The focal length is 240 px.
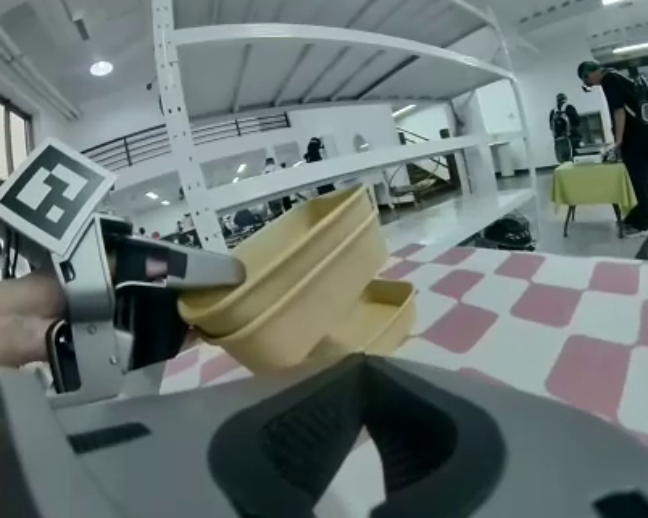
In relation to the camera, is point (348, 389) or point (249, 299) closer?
point (348, 389)

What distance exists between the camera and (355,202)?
0.176 m

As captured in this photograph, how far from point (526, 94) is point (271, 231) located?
5384 mm

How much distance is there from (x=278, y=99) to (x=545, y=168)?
4.885 m

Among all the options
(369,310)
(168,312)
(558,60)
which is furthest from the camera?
(558,60)

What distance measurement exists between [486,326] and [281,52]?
0.914 meters

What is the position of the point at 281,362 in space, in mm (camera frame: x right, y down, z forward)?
(-29, 67, 157)

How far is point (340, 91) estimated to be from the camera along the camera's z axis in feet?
3.648

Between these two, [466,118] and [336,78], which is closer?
[336,78]

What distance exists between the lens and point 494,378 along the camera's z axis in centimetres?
17.2

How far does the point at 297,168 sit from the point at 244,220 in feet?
12.361

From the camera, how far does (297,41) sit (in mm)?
561

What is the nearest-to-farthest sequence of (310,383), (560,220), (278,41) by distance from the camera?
(310,383), (278,41), (560,220)

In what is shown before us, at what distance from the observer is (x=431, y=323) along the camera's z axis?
0.283 metres

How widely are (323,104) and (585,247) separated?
2275 mm

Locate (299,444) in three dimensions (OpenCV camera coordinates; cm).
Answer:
(-1.0, 6.2, 7.3)

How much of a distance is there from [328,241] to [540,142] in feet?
17.281

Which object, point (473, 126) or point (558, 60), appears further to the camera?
point (558, 60)

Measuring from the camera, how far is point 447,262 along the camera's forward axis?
427 millimetres

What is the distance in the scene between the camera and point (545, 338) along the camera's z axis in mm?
178

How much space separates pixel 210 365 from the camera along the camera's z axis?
1.194 ft

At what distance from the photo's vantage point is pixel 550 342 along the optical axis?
0.554 feet

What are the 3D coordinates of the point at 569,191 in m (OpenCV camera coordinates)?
(2.104, -0.563, 1.404)
